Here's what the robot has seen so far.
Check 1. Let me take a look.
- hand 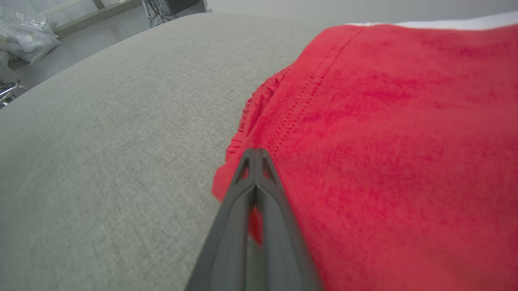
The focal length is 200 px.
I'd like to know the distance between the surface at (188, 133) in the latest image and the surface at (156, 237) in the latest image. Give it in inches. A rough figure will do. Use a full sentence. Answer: A string stretched from the surface at (188, 133) in the latest image to the surface at (156, 237) in the latest image would measure 3 in.
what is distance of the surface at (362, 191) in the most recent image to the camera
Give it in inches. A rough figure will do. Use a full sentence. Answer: The distance from the camera to the surface at (362, 191) in the most recent image comes out to 3 in.
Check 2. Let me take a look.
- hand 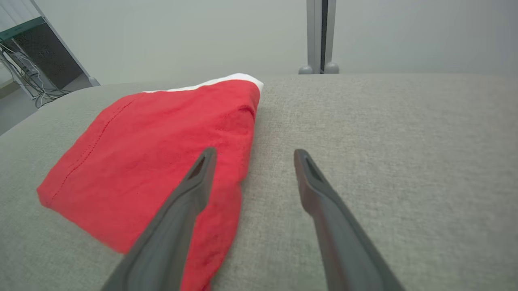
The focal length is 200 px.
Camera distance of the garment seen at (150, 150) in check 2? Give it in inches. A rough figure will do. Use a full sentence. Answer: The depth of the garment seen at (150, 150) in check 2 is 6 in.
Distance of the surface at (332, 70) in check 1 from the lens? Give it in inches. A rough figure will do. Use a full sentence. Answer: Seen from the camera, the surface at (332, 70) in check 1 lies at a depth of 4 in.
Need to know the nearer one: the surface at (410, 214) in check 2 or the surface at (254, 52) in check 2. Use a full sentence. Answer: Between the surface at (254, 52) in check 2 and the surface at (410, 214) in check 2, the nearer to the camera turns out to be the surface at (410, 214) in check 2.
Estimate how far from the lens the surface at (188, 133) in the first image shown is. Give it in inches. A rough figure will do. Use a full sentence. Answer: The distance from the camera to the surface at (188, 133) in the first image shown is 6 in.
